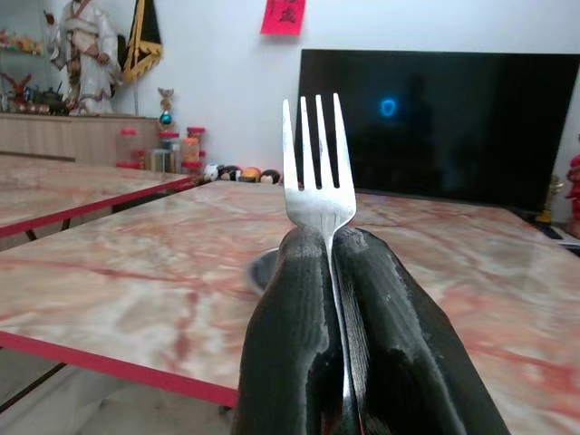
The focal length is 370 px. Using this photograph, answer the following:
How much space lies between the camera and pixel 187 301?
1.336 feet

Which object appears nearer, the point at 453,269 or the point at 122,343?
the point at 122,343

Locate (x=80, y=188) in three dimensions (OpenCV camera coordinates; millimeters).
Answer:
(-554, -63, 955)

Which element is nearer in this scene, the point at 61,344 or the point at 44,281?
the point at 61,344

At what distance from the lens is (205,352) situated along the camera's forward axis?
1.058 feet

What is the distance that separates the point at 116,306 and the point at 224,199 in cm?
53.8

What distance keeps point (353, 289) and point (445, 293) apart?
17.34 inches

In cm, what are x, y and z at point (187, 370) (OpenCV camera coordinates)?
(-8.5, 13.1, 29.8)

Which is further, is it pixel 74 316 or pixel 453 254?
pixel 453 254

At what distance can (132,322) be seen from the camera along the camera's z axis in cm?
36.4

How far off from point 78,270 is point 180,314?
190 millimetres

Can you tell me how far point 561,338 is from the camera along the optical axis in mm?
373

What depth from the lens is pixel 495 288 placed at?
481mm

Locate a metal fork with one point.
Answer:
(321, 207)

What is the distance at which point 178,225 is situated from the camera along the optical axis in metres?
0.700

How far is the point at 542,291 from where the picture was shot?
481mm

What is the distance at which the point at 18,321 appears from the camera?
356 millimetres

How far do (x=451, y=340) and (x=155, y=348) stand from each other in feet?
1.047
